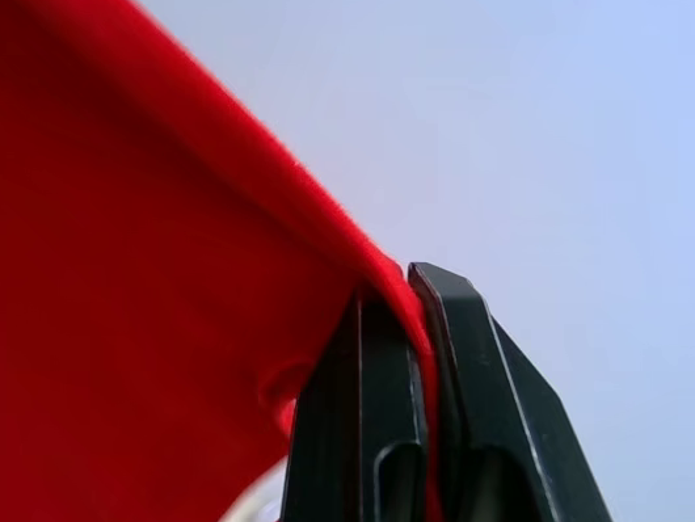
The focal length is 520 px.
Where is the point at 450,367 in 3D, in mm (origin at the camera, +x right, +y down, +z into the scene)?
(13, 13, 64)

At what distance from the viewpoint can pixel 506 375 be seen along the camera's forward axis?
6.5cm

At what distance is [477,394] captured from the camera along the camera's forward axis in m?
0.06

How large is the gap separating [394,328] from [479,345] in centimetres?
1.1

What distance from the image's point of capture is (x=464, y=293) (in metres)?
0.07

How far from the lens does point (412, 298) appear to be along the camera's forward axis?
0.07 meters

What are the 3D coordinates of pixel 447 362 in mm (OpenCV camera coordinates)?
(13, 13, 65)

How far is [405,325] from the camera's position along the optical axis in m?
0.07

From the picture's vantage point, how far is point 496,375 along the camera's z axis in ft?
0.21

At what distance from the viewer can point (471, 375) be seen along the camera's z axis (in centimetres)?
6.3

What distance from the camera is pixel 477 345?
0.219 ft
